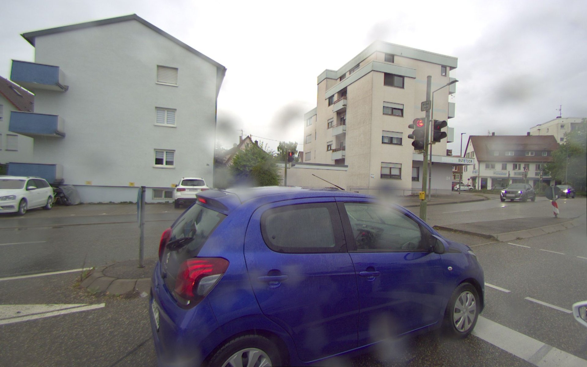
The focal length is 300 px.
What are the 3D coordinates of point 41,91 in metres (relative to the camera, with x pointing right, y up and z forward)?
(-14.75, 5.24, 17.45)

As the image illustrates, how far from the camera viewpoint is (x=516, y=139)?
69.5 meters

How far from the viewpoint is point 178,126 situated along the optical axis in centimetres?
1998

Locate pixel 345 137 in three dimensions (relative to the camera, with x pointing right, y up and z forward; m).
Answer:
(5.53, 5.23, 33.73)

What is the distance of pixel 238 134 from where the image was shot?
224ft

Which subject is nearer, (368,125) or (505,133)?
(368,125)

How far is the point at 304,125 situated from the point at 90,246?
125 feet

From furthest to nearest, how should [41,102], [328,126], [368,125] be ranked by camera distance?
[328,126], [368,125], [41,102]

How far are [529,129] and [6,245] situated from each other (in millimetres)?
98585

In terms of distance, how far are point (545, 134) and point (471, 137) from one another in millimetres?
15624

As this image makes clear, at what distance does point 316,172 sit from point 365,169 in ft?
35.5

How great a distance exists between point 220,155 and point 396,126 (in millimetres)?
40630

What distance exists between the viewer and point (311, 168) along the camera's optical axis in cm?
2015

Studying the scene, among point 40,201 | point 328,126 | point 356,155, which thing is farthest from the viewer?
point 328,126

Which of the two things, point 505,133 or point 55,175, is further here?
point 505,133

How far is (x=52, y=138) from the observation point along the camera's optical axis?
1770 cm

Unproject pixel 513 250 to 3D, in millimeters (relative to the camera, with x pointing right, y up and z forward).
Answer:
(4949, -1400, 6831)

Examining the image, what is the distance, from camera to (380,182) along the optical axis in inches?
1171

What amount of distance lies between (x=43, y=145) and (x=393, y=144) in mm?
27691

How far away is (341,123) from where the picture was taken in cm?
3391

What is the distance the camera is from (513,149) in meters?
67.0

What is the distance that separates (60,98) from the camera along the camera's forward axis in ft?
58.3

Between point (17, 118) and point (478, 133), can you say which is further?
point (478, 133)
